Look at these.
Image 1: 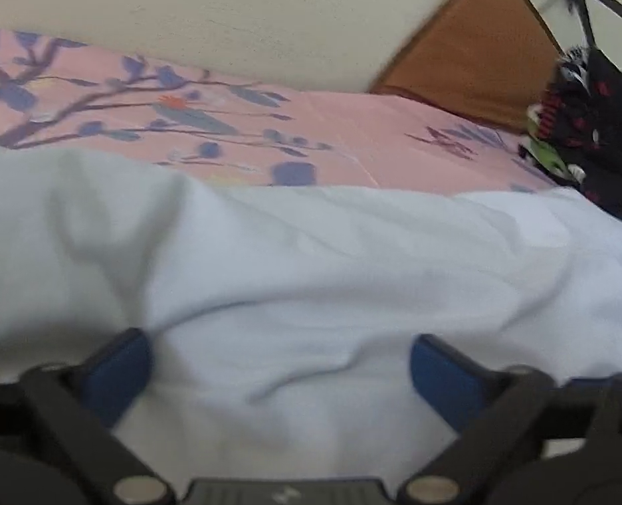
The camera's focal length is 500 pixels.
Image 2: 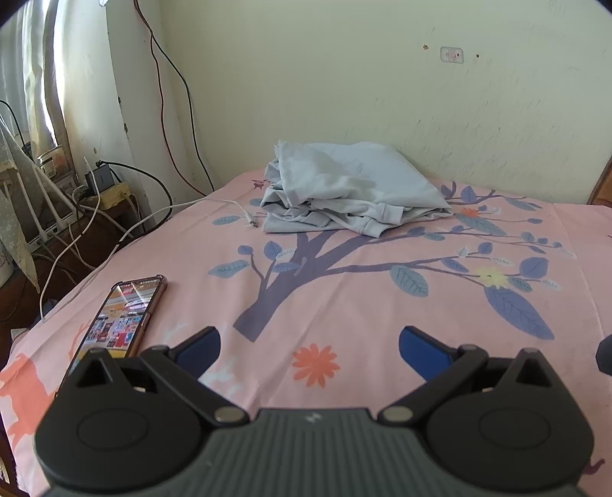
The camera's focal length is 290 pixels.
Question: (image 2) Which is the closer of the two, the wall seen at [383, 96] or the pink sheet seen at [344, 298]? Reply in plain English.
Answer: In the depth comparison of the wall seen at [383, 96] and the pink sheet seen at [344, 298], the closer one is the pink sheet.

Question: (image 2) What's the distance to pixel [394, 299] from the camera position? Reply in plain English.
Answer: The range from the camera to pixel [394, 299] is 21.1 cm.

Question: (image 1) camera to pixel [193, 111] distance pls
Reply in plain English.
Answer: From the lens, pixel [193, 111] is about 35.7 cm away.

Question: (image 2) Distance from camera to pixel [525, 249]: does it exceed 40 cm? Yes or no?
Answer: No.

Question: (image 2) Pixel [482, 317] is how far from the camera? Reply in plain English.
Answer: The depth of pixel [482, 317] is 17.9 cm.

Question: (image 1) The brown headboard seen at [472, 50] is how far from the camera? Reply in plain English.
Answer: The z-distance from the camera to the brown headboard seen at [472, 50] is 53.3 cm.

